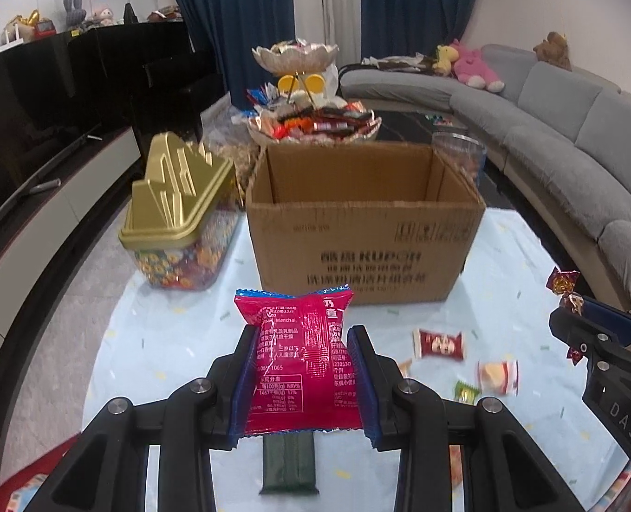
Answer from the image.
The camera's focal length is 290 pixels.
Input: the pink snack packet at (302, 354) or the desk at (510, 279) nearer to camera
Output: pink snack packet
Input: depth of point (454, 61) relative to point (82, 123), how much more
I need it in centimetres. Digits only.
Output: 73.6
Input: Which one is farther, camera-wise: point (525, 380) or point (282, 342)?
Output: point (525, 380)
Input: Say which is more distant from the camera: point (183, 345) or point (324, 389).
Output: point (183, 345)
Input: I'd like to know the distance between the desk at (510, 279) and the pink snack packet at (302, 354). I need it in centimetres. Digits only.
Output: 40.4
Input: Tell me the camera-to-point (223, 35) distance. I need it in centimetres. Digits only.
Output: 186.9
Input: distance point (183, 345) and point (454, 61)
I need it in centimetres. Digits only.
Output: 275.8
